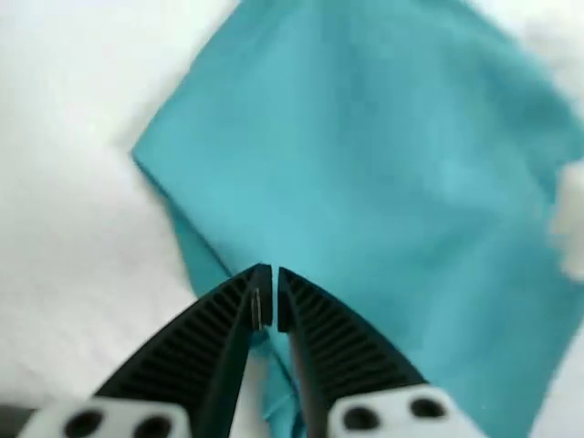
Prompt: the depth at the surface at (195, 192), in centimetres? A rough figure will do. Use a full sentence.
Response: From the viewpoint of this photo, the surface at (195, 192) is 17 cm away.

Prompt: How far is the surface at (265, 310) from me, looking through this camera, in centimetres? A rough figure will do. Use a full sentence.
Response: The surface at (265, 310) appears at a camera distance of 12 cm.

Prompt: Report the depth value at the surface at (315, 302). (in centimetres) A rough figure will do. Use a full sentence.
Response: Looking through the camera, the surface at (315, 302) is about 11 cm away.

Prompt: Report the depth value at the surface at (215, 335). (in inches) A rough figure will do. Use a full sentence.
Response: The surface at (215, 335) sits 4 in from the camera.

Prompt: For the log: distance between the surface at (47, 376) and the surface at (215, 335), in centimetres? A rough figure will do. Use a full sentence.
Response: The Euclidean distance from the surface at (47, 376) to the surface at (215, 335) measures 14 cm.

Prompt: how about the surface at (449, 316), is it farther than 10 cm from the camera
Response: yep

